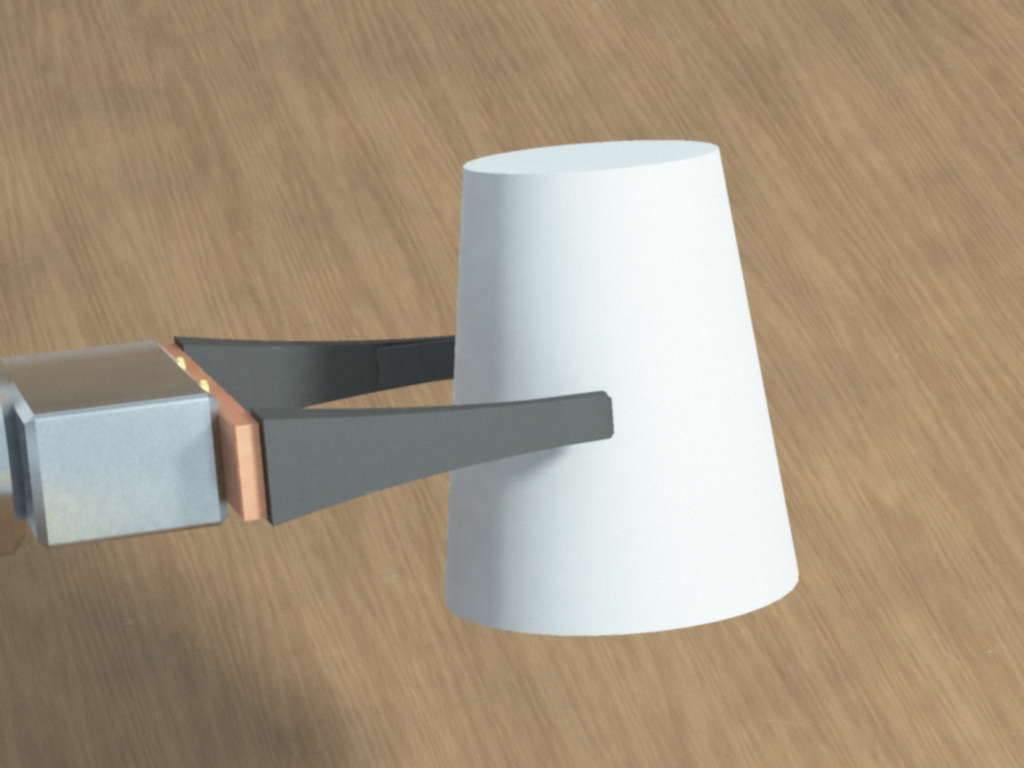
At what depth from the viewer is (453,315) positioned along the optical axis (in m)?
1.001

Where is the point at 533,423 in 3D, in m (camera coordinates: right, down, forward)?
(0.005, 0.009, 0.620)

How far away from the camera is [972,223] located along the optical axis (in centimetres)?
103.5

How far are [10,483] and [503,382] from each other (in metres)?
0.117

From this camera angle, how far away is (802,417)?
3.148 ft

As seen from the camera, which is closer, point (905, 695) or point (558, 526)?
point (558, 526)

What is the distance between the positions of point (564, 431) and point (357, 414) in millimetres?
49

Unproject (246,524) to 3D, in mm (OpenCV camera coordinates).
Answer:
(-89, 47, 925)

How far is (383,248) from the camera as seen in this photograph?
102.9 cm

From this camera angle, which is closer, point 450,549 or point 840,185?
point 450,549

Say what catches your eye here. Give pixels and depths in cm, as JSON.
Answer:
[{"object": "cup", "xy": [675, 371], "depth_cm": 64.3}]

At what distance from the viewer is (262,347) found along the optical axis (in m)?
0.700

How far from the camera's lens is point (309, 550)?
0.916 m

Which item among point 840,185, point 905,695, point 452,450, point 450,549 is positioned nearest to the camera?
point 452,450

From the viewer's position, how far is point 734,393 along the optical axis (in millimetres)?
654

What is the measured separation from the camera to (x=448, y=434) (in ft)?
2.009

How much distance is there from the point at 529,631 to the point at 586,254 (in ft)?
0.294

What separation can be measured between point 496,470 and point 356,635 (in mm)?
247
